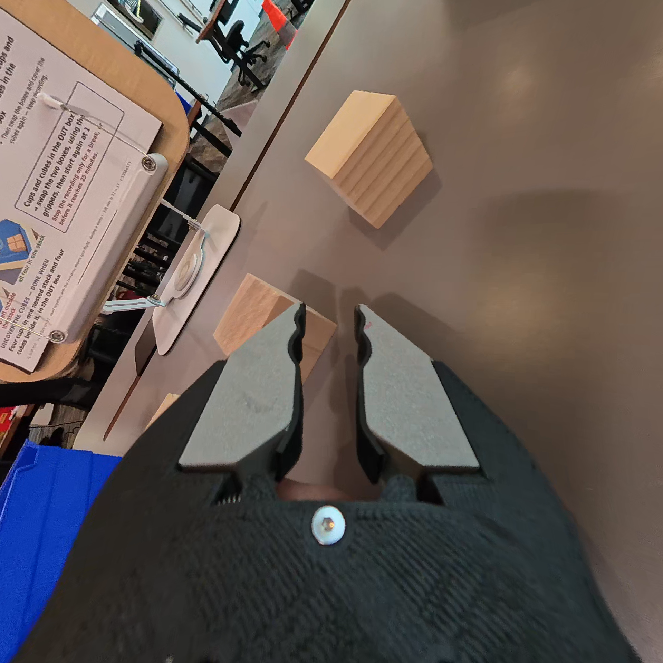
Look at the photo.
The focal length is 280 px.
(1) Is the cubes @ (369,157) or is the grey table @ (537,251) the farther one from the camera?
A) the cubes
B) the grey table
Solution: A) the cubes
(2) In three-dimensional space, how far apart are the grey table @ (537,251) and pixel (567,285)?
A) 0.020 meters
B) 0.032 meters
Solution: A) 0.020 meters
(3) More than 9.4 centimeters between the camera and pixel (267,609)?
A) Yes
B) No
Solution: B) No
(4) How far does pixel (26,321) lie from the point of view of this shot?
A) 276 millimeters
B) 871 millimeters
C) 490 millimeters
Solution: A) 276 millimeters
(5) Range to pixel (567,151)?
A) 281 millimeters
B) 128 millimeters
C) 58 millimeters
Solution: B) 128 millimeters
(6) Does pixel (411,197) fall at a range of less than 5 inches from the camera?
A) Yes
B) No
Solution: B) No
